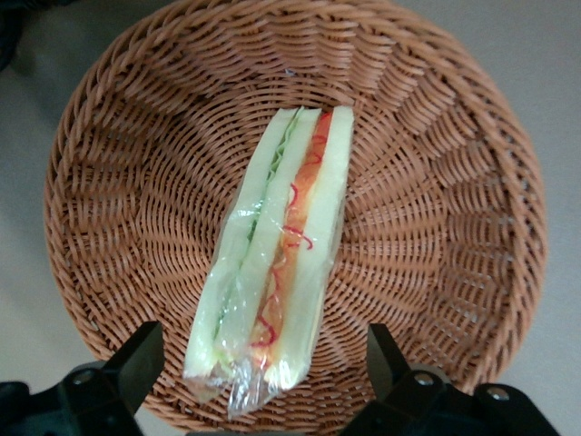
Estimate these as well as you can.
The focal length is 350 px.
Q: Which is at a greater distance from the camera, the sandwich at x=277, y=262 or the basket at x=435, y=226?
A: the basket
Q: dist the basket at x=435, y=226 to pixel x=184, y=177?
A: 0.170 metres
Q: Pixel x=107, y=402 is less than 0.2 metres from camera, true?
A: yes
